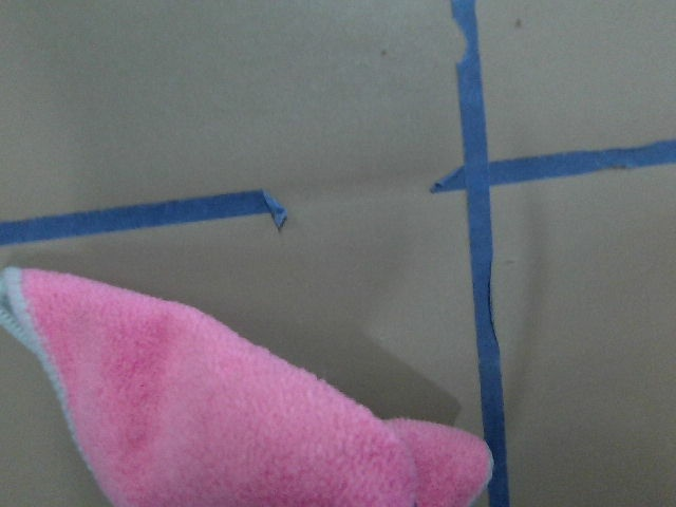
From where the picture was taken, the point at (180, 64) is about 196 millimeters away.
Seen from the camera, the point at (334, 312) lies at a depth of 211 millimeters.
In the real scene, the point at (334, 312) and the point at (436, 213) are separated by 61 millimeters, point to point.
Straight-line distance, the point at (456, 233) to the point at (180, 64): 133 millimeters.
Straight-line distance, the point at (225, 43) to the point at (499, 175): 124 millimeters.
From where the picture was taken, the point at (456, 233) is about 208 millimeters away.
